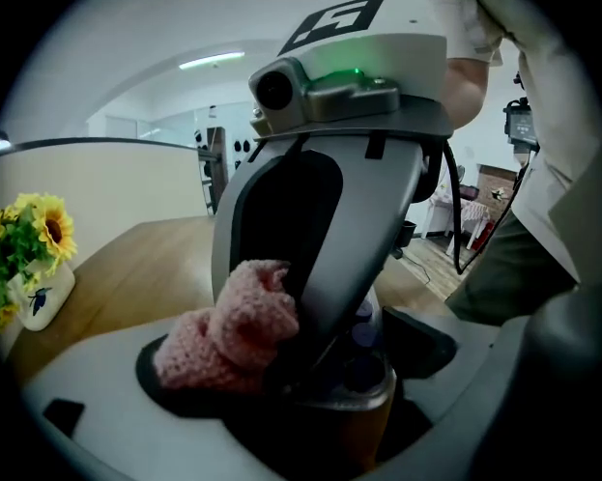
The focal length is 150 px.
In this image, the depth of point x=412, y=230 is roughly 161.1 cm.
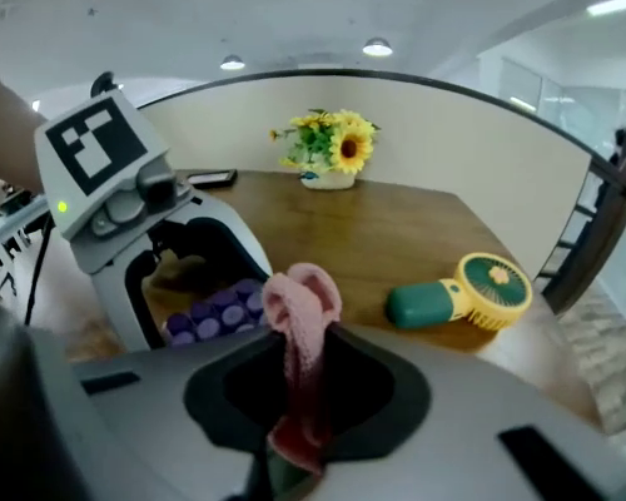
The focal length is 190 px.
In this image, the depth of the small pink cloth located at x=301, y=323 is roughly 9.6 cm.
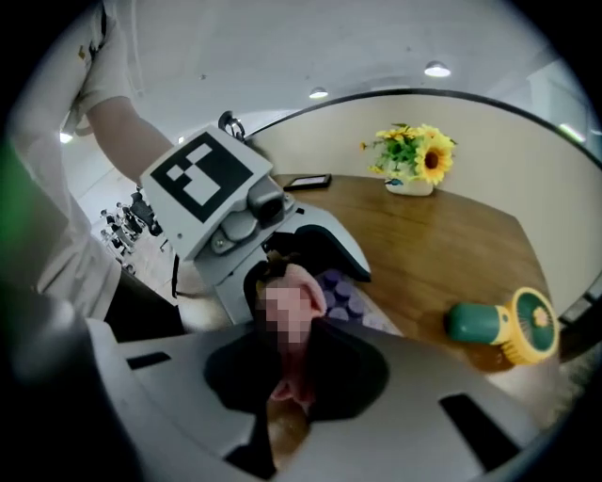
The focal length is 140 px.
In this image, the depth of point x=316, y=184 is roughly 44.6 cm.
